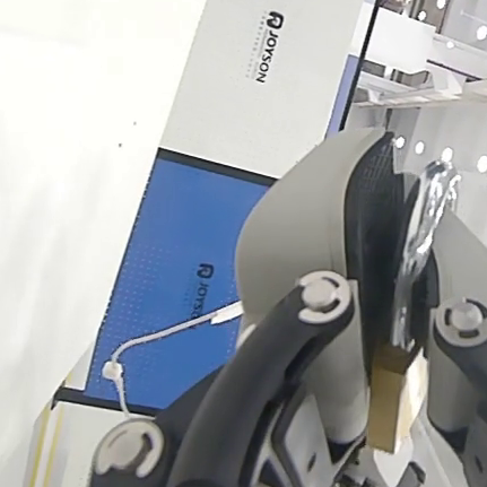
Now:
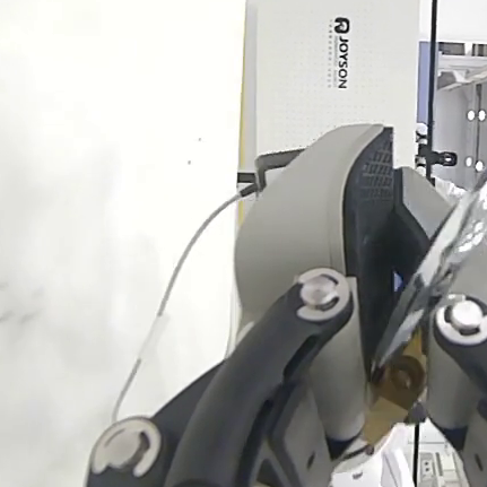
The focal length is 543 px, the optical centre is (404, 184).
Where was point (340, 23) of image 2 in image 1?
[274, 17]
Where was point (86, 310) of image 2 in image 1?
[2, 286]
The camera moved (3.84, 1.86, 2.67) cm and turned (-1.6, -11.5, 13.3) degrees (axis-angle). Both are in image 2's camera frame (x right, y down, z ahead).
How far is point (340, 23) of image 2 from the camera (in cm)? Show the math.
Match in image 1: (274, 17)
Lens distortion: small
With the camera's turn undone = (274, 17) rotated by (1.6, 11.5, -13.3) degrees = (348, 28)
Shift in x = 348 - 340 = 8 px, too small to triangulate
Estimated depth ≈ 315.4 cm
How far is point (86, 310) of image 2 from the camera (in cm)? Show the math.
Match in image 1: (2, 286)
Lens distortion: too large to triangulate
Estimated depth ≈ 29.7 cm
